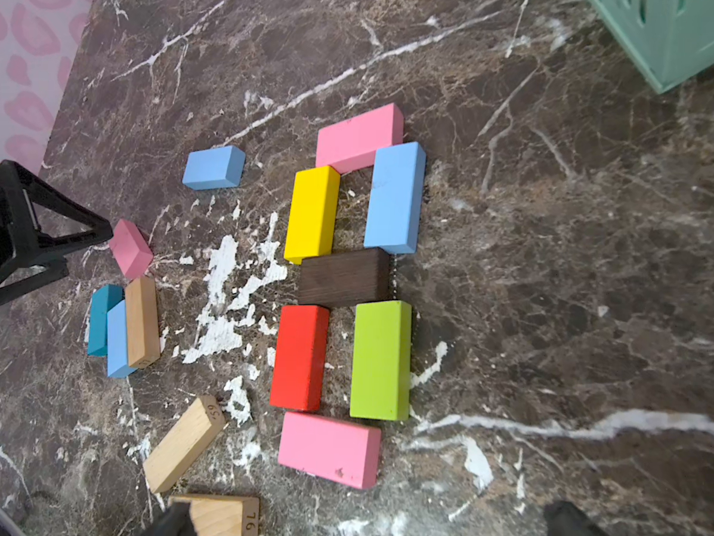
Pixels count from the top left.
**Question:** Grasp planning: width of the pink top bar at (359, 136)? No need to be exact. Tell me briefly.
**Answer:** Around 34 mm across.

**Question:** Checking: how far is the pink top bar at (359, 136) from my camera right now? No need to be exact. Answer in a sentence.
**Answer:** It's roughly 264 mm from the lens.

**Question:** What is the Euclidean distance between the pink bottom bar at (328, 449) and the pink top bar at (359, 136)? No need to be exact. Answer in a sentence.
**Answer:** I get 183 mm.

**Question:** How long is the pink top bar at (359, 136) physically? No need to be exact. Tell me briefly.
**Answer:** Roughly 64 mm at its longest.

